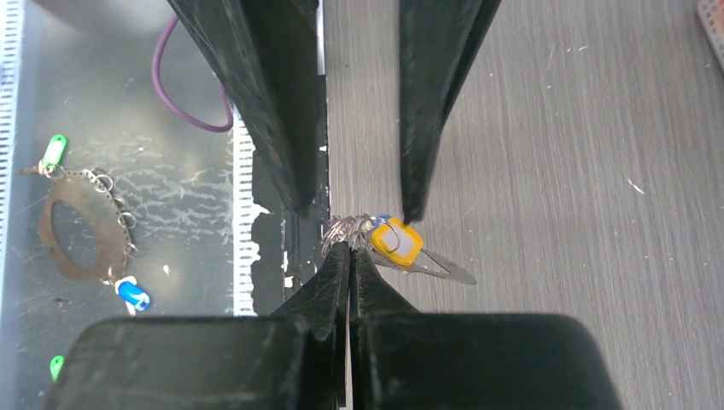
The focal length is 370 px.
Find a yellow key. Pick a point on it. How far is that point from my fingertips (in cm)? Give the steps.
Where the fingertips would meet: at (350, 254), depth ≈ 14.9 cm
Yellow key: at (385, 241), depth ≈ 15.9 cm
Ahead = object depth - fingertip depth = 15.9 - 14.9 = 1.0 cm
Right of the fingertips ≈ 1.5 cm
Down from the fingertips ≈ -0.4 cm
Straight-line distance = √(ahead² + right² + down²) = √(1.0² + 1.5² + (-0.4)²) = 1.8 cm
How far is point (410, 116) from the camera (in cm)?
8.6
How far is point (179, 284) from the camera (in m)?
0.482
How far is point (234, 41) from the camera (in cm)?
8.1
